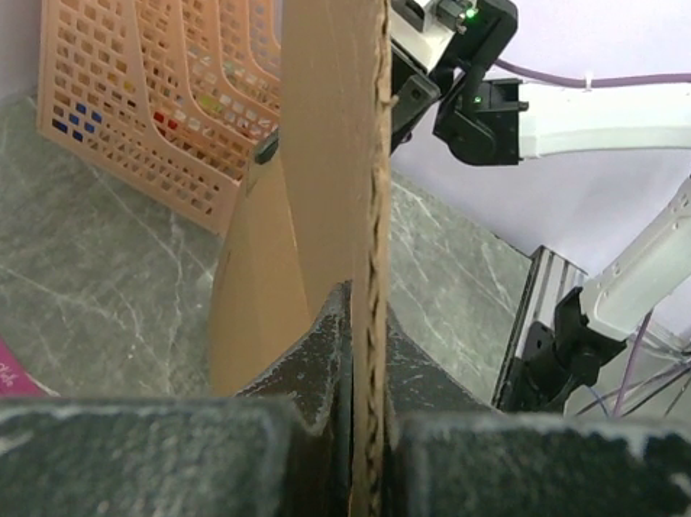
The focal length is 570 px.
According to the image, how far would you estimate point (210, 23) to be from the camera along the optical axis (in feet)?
2.32

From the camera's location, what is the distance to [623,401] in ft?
2.63

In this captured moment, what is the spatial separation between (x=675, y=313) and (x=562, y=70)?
45.7 centimetres

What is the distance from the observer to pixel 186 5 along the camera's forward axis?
0.70 meters

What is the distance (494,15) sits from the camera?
0.43 m

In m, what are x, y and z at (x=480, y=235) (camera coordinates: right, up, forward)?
(0.220, 0.038, 0.919)

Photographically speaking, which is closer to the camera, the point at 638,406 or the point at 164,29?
the point at 164,29

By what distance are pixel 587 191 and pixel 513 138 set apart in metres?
0.45

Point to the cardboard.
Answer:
(332, 93)

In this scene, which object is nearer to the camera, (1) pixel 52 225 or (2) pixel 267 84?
(1) pixel 52 225

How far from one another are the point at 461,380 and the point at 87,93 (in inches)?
21.72

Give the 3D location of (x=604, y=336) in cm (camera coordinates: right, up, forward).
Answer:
(29.0, -8.7, 62.6)

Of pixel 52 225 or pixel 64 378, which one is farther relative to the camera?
pixel 52 225

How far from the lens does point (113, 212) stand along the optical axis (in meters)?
0.66

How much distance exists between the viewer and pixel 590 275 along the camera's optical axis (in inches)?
37.99

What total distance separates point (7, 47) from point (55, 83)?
0.325ft

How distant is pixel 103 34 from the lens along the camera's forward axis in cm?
58.0

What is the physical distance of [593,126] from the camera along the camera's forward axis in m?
0.48
